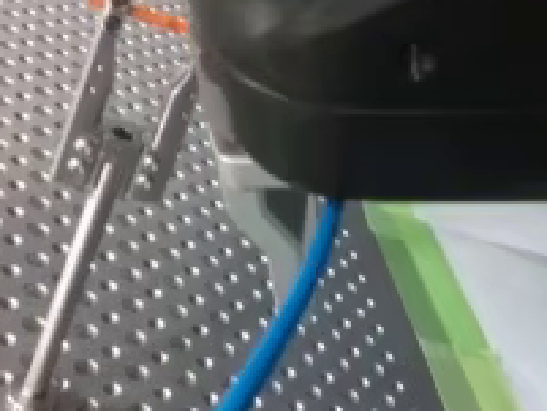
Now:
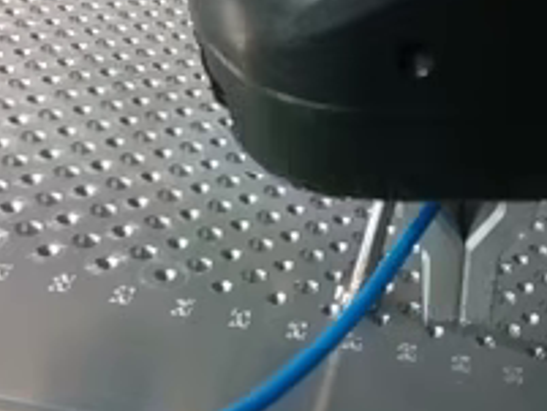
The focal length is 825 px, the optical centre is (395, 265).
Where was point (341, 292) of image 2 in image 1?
[12, 398]
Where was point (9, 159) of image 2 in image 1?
out of view
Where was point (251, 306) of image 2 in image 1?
out of view
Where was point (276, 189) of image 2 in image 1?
out of view
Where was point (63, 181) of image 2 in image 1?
out of view
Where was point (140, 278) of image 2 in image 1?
out of view
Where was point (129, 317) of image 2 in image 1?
out of view
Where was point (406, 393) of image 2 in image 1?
out of view
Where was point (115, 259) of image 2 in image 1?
out of view
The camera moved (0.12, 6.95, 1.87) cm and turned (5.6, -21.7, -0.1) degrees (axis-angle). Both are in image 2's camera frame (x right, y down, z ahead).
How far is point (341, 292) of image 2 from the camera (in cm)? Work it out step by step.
Same point in image 1: (12, 398)
Lens distortion: small
Corrected for the turn = (12, 398) rotated by (-5.6, 21.7, 0.1) degrees = (345, 466)
Shift in y = 466 − 292 = 174 px
Pixels from centre = 466 − 265 = 201 px
Depth = (focal length × move down − pixels from centre × move ahead) / shift = (825 × 6.95 − 201 × 1.87) / 174 = (5733.75 − 375.87) / 174 = 5357.88 / 174 = 30.8 cm
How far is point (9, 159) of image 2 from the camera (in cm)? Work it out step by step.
Same point in image 1: out of view, so can't triangulate
Estimated depth ≈ 32.7 cm
